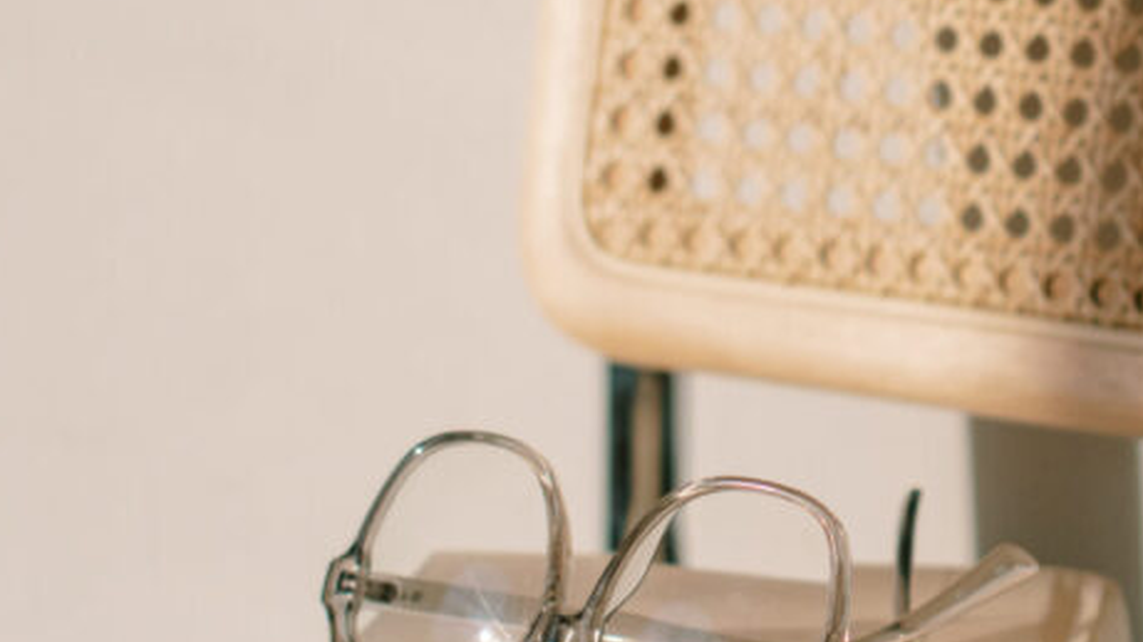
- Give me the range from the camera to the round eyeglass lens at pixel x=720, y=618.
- 91.5 cm
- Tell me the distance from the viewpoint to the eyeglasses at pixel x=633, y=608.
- 91.6 cm
